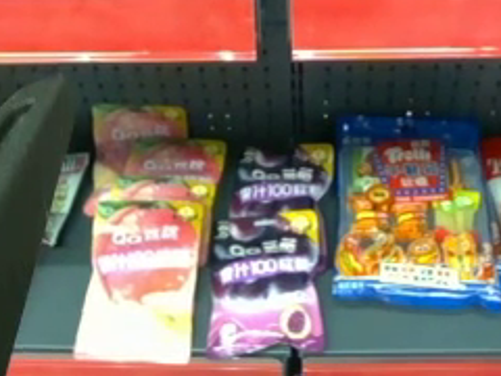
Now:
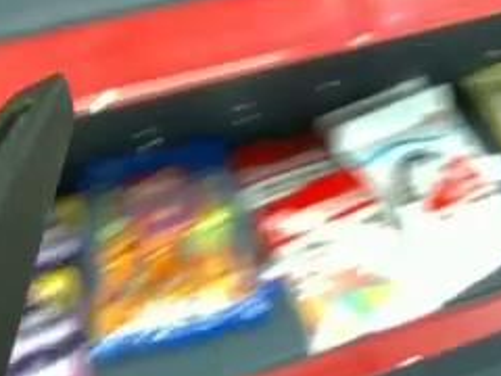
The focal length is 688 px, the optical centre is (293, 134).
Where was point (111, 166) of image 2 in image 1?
[369, 124]
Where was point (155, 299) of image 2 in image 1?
[395, 259]
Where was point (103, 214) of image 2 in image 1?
[352, 168]
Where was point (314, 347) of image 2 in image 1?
out of view
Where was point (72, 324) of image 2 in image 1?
[315, 259]
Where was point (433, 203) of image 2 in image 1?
out of view
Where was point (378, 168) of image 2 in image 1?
out of view
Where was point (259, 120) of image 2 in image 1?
out of view
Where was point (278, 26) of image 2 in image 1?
out of view
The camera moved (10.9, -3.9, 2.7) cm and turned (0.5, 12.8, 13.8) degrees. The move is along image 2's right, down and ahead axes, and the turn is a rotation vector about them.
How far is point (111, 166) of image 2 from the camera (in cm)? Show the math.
Match in image 1: (369, 124)
Lens distortion: small
Corrected for the turn = (369, 124) rotated by (-0.5, -12.8, -13.8) degrees = (212, 131)
Parallax in x = 212 − 111 = 101 px
Pixels from centre = 212 − 293 = -81 px
Depth = (focal length × move right − pixels from centre × move ahead) / parallax = (688 × 10.9 − (-81) × 2.7) / 101 = (7499.2 − (-218.7)) / 101 = 7717.9 / 101 = 76.4 cm
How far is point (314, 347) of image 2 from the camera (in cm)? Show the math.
Match in image 1: out of view, so can't triangulate
Estimated depth ≈ 64.2 cm
